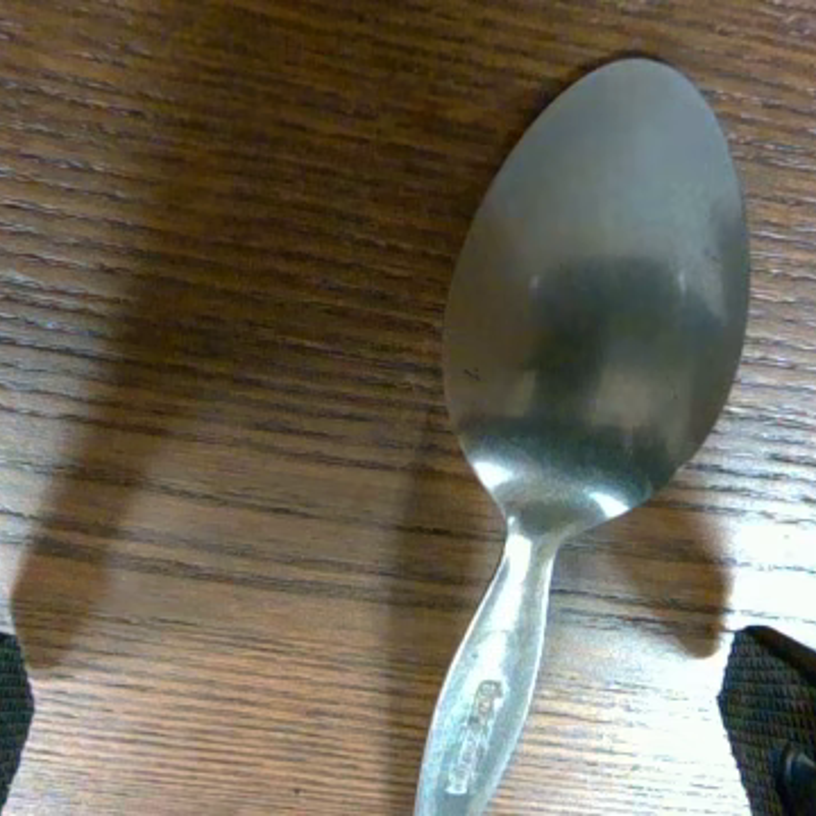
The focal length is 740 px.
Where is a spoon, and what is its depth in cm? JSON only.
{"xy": [601, 275], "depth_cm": 7.0}
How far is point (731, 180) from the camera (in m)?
0.07
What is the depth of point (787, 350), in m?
0.08
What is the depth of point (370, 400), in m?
0.09
